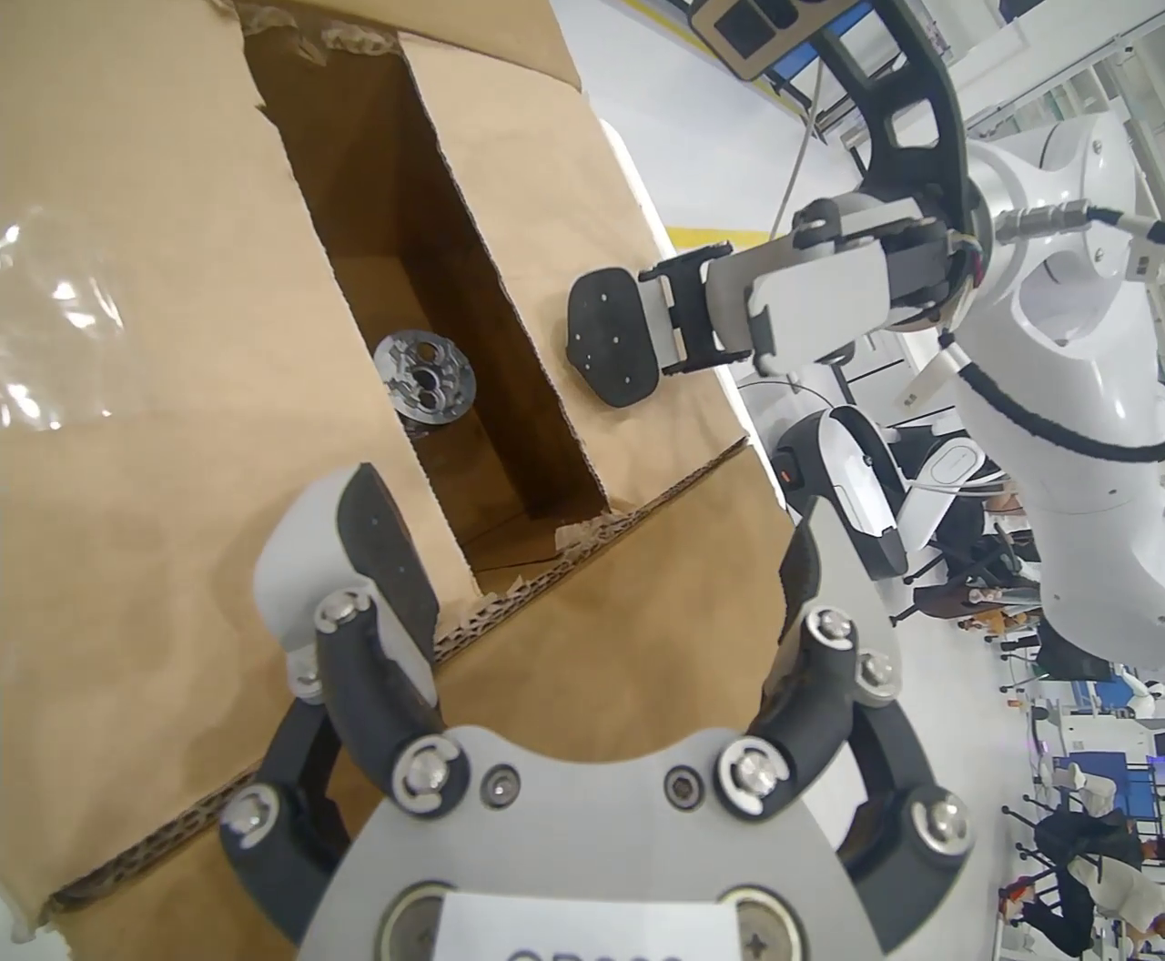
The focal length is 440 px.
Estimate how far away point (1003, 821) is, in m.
2.804
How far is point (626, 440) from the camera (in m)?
0.203
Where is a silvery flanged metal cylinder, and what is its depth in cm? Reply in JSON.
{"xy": [430, 381], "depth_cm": 25.2}
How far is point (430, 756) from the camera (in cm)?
6.0
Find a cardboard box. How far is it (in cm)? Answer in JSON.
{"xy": [317, 185], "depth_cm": 22.6}
